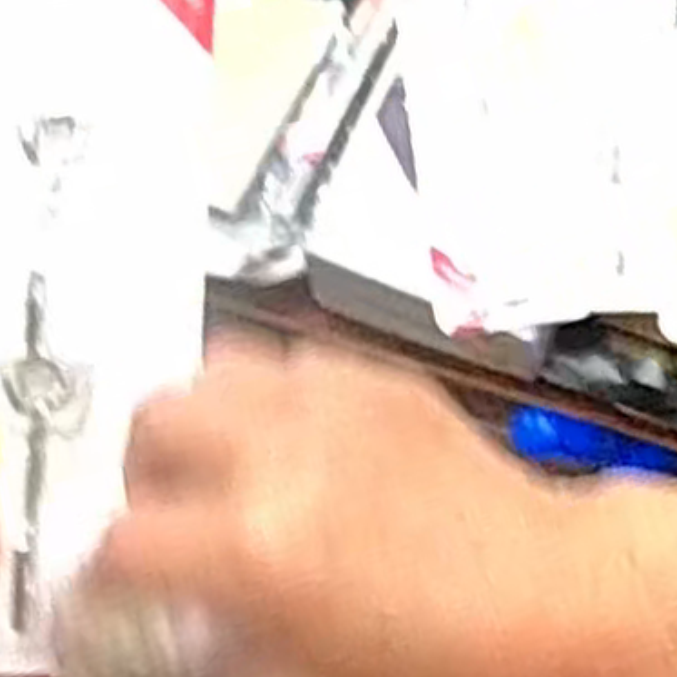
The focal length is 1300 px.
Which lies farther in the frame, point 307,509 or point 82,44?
point 82,44

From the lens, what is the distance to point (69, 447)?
38.3 centimetres

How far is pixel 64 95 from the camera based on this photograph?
385 mm

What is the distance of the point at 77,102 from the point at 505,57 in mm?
475

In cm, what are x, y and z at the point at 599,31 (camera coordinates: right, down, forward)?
(17.0, -19.9, 82.1)

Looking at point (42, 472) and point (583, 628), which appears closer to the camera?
point (583, 628)

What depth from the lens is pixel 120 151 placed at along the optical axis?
1.270 ft

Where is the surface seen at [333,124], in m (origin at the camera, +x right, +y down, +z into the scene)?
(-0.004, -0.144, 0.868)

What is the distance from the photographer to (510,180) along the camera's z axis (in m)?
0.795

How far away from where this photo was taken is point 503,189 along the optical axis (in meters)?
0.794

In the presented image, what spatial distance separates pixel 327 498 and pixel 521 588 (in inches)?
1.97

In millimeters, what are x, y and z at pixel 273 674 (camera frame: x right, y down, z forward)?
(-15, 78, 321)

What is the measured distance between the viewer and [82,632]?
1.172ft

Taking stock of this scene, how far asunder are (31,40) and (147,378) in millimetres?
105

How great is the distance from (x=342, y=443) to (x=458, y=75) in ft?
1.766

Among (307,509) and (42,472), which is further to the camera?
(42,472)

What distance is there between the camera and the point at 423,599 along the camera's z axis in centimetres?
30.9

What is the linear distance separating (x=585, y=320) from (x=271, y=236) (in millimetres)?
208

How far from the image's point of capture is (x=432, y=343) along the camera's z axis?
0.788 m

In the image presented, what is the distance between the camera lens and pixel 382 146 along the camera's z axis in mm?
829

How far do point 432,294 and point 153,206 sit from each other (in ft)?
1.339
